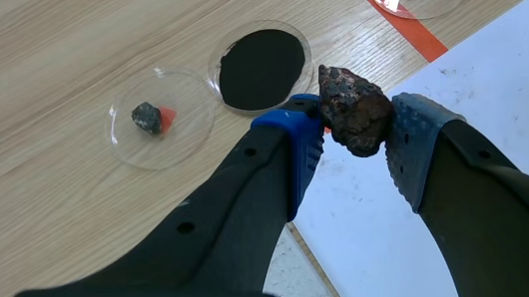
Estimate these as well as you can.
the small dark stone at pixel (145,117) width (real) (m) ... 0.022
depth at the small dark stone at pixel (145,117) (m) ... 0.304
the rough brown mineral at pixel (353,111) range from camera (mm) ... 139
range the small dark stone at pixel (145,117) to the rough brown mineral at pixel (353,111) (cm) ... 22.2
